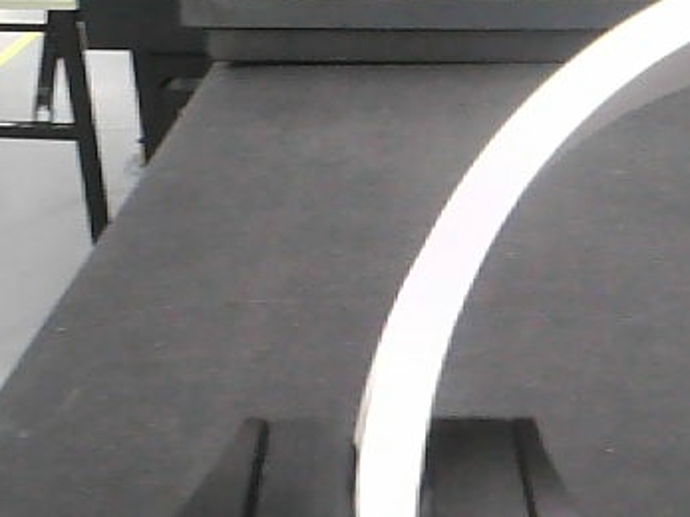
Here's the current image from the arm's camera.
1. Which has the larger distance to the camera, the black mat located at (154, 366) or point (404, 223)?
Of the black mat located at (154, 366) and point (404, 223), the one farther from the camera is point (404, 223).
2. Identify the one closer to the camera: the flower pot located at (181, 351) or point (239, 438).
I can't see the flower pot here.
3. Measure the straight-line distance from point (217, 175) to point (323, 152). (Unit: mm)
The Euclidean distance from point (217, 175) to point (323, 152) measures 103 millimetres.
